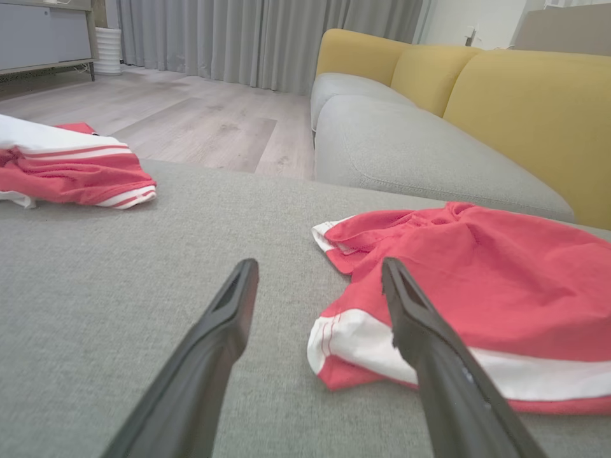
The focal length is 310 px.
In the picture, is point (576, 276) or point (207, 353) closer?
point (207, 353)

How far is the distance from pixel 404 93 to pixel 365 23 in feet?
5.214

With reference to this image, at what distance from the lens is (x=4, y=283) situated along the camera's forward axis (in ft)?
0.689

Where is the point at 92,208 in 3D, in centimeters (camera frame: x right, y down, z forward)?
(-20.2, -2.0, 30.0)

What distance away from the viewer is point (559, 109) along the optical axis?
82.9cm

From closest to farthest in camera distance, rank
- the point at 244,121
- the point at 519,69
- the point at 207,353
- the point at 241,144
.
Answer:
the point at 207,353 → the point at 519,69 → the point at 241,144 → the point at 244,121

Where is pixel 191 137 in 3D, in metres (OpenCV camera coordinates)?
(-0.603, -0.486, 1.693)

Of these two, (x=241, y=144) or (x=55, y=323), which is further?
(x=241, y=144)

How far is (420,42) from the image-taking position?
3043 mm

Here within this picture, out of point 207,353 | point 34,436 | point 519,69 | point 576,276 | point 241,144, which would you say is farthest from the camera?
point 241,144

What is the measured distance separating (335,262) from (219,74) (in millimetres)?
3814

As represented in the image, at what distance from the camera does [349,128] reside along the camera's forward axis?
929 mm

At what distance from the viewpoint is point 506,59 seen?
3.781ft

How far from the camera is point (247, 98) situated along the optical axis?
9.463 ft

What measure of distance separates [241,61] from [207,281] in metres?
3.770

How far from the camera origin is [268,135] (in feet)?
6.412

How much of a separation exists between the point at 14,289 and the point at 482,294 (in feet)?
1.103

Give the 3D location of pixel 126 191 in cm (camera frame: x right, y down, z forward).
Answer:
(-17.0, -3.6, 30.1)

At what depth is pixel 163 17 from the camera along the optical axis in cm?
327.1

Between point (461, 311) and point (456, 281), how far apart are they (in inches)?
1.05

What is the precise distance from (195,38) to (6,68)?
2060mm

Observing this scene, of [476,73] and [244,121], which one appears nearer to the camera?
[476,73]

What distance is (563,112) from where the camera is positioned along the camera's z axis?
814 millimetres
